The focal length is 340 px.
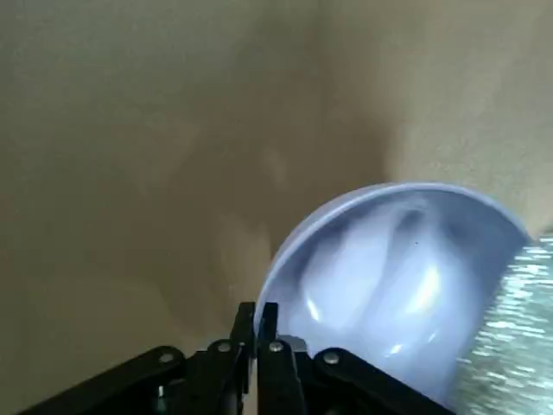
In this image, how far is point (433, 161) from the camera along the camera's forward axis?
0.644ft

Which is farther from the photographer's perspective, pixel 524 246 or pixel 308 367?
pixel 524 246

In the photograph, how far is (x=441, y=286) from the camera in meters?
0.171

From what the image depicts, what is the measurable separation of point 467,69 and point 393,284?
12.5 cm

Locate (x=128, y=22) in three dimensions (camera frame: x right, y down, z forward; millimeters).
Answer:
(-68, -86, 151)

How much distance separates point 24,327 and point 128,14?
0.175 meters

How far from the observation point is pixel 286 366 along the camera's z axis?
3.77 inches

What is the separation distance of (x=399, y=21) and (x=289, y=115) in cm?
7.4

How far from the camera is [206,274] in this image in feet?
0.639

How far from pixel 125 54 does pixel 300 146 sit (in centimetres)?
9.5

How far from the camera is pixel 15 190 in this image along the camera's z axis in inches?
6.48

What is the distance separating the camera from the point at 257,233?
0.630 ft

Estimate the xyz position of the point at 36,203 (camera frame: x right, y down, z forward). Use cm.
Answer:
(-12.2, -0.4, 16.8)

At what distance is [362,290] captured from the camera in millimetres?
173

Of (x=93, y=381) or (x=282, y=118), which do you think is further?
(x=282, y=118)

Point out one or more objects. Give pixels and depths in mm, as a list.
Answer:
- bowl [397, 268]: 171 mm

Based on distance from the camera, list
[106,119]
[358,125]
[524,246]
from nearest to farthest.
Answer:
[524,246], [106,119], [358,125]

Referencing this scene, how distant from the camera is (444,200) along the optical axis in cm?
14.3
